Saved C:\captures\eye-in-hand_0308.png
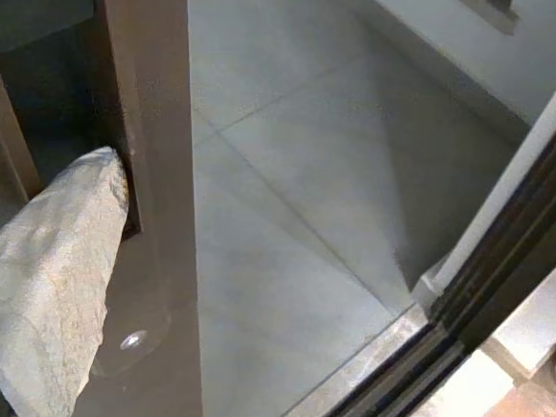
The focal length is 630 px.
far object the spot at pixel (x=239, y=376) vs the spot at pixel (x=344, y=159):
The spot at pixel (x=344, y=159)
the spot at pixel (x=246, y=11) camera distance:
5.4 ft
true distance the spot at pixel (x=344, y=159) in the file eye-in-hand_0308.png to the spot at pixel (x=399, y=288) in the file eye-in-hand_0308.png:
1.1 ft
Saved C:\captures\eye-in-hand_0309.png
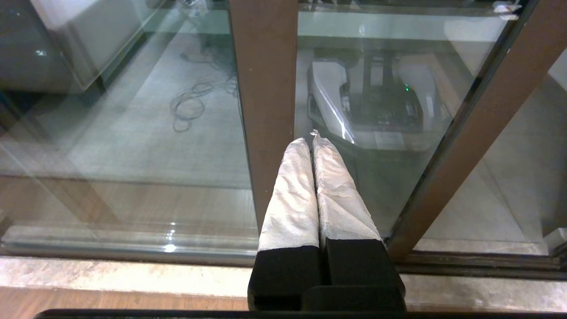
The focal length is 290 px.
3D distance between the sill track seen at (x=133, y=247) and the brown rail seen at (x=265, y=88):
3.0 ft
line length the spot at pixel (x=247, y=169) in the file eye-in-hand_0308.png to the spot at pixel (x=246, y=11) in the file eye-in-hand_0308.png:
1.6 ft
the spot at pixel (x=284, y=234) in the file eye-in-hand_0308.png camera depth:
4.3 ft
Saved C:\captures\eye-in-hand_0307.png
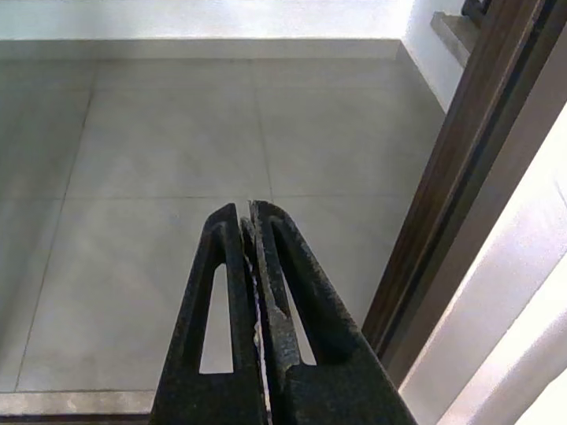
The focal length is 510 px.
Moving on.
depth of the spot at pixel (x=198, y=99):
5.6 ft
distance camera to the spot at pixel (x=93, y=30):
6.0 ft
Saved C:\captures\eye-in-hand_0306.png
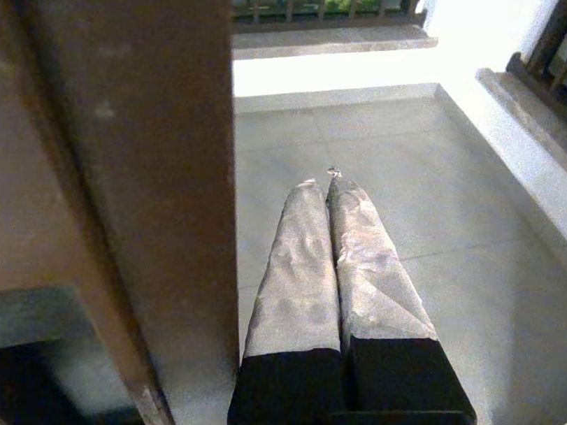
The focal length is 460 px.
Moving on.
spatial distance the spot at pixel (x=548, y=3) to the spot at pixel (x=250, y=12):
3.3 ft
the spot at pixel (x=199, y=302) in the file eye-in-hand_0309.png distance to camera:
3.1 ft
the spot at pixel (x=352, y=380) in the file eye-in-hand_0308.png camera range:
3.8 ft
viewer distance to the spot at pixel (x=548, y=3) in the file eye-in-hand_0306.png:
4.8 ft
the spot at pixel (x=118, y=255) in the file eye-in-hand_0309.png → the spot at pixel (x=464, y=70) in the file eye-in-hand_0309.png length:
3.9 ft
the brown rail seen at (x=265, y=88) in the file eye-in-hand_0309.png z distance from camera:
1.3 ft
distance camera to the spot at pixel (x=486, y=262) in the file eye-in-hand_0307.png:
1.8 ft
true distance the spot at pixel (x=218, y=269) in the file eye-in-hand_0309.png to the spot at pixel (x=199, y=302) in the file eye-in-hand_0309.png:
0.4 ft
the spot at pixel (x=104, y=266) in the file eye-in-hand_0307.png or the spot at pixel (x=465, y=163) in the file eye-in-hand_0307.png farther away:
The spot at pixel (x=104, y=266) in the file eye-in-hand_0307.png
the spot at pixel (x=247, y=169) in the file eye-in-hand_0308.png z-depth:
4.6 ft
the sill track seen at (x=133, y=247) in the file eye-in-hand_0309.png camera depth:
3.4 ft
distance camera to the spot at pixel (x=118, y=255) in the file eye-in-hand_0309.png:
3.4 ft
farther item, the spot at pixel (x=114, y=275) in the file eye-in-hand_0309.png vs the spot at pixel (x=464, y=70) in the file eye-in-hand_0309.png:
The spot at pixel (x=114, y=275) in the file eye-in-hand_0309.png
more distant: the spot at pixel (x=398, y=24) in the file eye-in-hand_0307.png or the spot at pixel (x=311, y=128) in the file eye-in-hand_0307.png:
The spot at pixel (x=398, y=24) in the file eye-in-hand_0307.png
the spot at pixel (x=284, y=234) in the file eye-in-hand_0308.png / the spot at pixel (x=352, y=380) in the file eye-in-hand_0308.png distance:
1.1 ft
